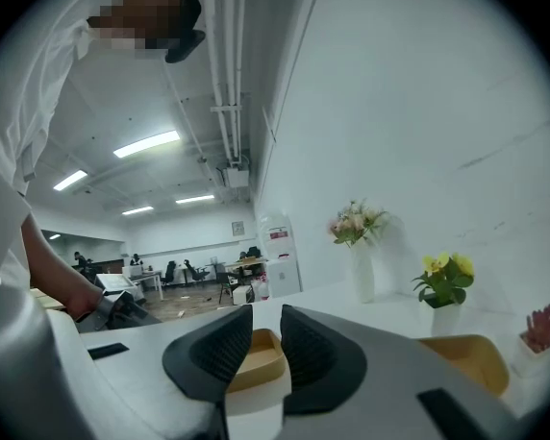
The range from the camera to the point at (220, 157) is 3.27 m.
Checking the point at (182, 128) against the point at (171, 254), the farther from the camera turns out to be the point at (171, 254).
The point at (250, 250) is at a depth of 5.18 m.
